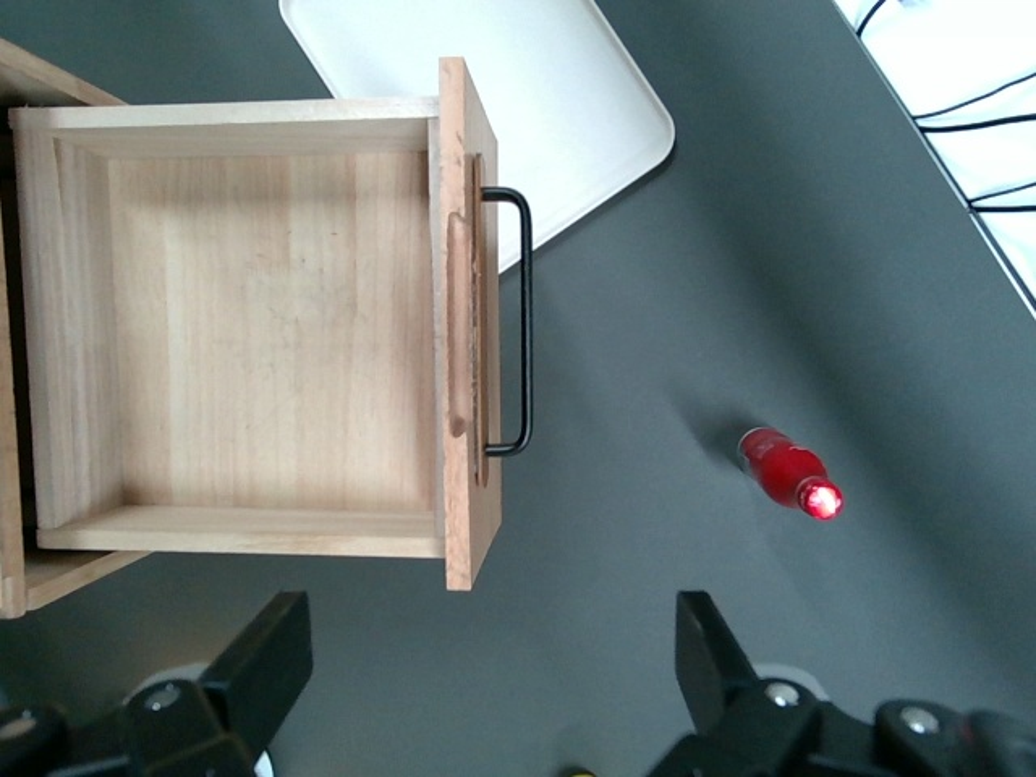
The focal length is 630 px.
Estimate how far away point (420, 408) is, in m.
0.46
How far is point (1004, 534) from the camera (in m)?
0.61
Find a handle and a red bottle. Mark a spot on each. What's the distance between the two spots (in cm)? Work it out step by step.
Handle: at (491, 193), depth ~ 38.6 cm
Red bottle: at (785, 468), depth ~ 50.1 cm
Difference in the image plane ~ 29.6 cm
Depth difference = 50.1 - 38.6 = 11.5 cm
Distance = sqrt(difference in the image plane**2 + depth difference**2) = sqrt(29.6**2 + 11.5**2) = 31.8 cm
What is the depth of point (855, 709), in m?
0.64
